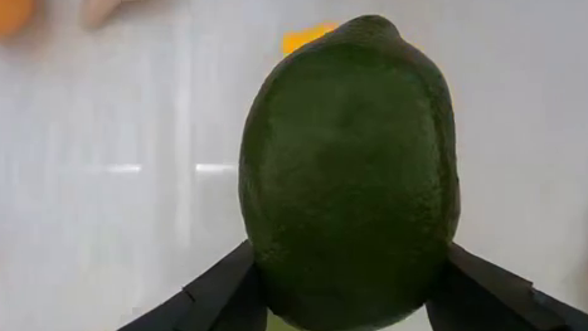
EE vertical move in image to aim at the dark green lime at column 349, row 178:
Up.
